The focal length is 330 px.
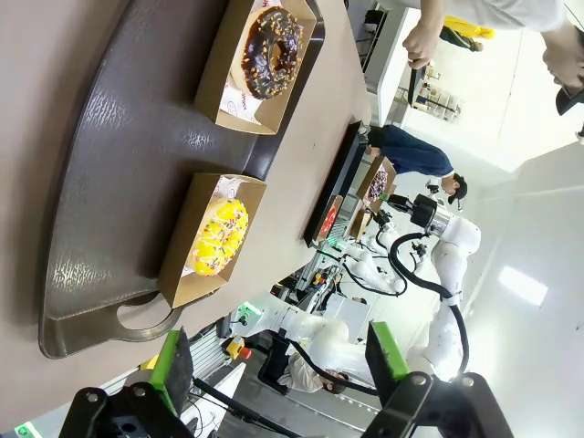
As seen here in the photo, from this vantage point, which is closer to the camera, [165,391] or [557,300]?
[165,391]

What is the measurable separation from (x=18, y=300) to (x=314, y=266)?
8.223 feet

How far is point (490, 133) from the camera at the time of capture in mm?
4270

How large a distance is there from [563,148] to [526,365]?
246.6 centimetres

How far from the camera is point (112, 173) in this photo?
0.726 ft

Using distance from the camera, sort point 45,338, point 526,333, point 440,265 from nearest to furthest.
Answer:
point 45,338
point 440,265
point 526,333

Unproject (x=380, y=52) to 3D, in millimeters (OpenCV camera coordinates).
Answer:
(385, -703, 1184)

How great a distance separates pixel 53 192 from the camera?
0.176 metres

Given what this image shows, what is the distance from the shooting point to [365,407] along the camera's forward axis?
409.9cm

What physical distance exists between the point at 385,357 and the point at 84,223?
0.711 feet

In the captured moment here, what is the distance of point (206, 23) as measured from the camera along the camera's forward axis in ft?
0.767

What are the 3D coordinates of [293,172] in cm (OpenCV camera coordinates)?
(1.4, -10.0, 62.7)

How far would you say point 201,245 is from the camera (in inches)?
13.26

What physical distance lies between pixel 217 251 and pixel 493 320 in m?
3.674

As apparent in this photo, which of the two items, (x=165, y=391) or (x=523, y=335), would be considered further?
(x=523, y=335)

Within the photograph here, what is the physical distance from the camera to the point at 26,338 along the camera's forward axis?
0.184 m

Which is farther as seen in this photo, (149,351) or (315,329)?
(315,329)

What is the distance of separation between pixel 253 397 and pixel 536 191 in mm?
4677

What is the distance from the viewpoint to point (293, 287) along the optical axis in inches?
109.19

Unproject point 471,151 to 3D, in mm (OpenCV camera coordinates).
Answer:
(2767, -1098, 4342)

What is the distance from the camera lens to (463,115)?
14.427 feet

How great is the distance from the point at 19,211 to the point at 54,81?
0.080 metres

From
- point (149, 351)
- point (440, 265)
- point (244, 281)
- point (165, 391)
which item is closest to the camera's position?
point (165, 391)
